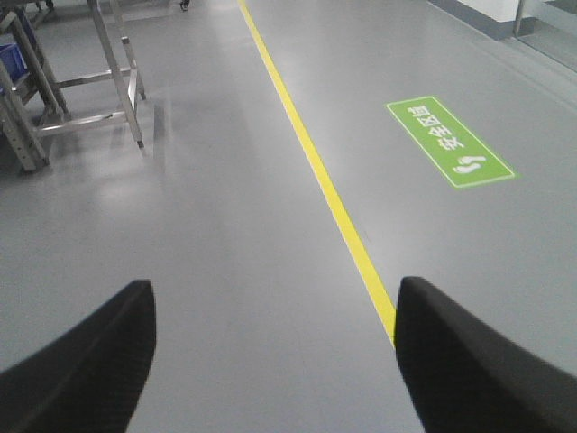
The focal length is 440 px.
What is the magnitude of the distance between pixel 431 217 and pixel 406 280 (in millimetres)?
1598

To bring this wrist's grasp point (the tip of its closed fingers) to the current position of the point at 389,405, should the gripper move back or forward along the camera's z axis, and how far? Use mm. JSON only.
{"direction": "forward", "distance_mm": 996}

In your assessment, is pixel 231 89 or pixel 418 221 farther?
pixel 231 89

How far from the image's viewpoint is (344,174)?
1873mm

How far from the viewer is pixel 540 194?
167.2 cm

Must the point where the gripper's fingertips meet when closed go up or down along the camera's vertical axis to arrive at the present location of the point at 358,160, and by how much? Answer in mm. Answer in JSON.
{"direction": "up", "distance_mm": 193}

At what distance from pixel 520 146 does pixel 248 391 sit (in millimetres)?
1522

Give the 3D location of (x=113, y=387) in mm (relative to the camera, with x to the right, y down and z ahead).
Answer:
(-34, 39, 92)

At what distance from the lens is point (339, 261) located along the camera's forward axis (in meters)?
1.499

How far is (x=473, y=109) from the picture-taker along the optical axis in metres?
2.191

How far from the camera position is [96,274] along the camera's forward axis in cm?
156.1

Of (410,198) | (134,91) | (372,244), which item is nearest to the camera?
(372,244)

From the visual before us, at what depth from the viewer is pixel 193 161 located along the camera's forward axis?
2.063 meters

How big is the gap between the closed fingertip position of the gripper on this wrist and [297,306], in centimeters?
129.0

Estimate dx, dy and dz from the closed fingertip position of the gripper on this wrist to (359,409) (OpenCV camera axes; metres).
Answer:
(0.199, 0.497, 0.992)

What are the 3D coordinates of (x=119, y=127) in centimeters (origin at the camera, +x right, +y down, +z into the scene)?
(-84.6, -37.0, 237.8)

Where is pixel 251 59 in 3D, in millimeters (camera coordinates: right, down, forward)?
(-182, -913, 2948)

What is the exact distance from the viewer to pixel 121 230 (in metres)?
1.729

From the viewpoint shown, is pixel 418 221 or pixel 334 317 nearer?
pixel 334 317

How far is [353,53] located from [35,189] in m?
1.994

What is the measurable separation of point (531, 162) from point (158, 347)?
1.582 metres

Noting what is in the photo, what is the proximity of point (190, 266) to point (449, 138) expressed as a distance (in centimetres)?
127.5

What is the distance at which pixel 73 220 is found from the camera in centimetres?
180.7

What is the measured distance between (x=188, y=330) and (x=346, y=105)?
4.849 ft

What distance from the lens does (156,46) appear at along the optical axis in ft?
10.790

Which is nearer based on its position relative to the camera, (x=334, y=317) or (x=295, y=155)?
(x=334, y=317)

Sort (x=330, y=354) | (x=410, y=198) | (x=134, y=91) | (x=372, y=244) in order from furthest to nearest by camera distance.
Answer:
(x=134, y=91) → (x=410, y=198) → (x=372, y=244) → (x=330, y=354)
